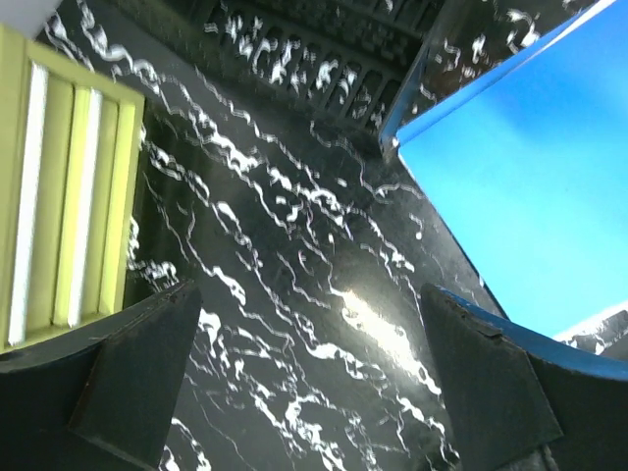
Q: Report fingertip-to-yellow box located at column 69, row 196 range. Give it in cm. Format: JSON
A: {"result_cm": 34}
